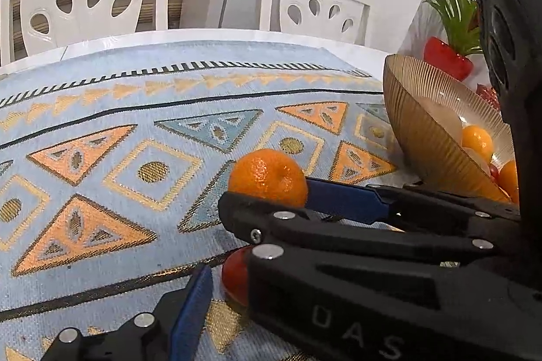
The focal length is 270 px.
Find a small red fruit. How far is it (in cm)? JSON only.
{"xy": [236, 277], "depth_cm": 11.0}
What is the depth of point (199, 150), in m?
0.172
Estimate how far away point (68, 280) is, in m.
0.100
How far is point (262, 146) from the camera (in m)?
0.190
